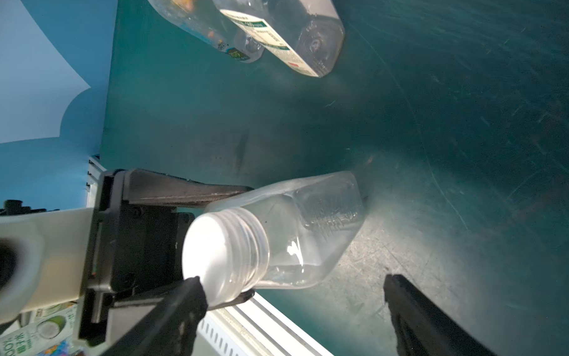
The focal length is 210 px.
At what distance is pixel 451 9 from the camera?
0.590 feet

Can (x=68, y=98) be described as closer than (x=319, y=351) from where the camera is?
No

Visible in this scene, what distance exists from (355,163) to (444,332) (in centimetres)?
17.6

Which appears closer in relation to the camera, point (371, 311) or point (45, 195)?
point (371, 311)

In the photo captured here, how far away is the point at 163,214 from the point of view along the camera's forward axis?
0.555 feet

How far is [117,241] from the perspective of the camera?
0.441 ft

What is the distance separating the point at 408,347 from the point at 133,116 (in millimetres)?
546

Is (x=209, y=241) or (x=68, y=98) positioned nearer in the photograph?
(x=209, y=241)

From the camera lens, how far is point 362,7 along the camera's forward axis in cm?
21.6

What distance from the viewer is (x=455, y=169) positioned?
18.5 centimetres

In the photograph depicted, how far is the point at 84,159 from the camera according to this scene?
0.573 metres

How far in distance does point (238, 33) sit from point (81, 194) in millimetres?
666

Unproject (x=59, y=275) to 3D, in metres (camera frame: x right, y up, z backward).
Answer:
(-0.130, -0.053, -0.128)

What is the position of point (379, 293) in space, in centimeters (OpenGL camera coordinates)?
(10.0, -11.2, -22.2)

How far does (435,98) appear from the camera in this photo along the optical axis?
19.0 cm

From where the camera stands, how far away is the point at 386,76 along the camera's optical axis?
0.208 metres

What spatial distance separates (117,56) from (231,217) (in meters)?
0.572
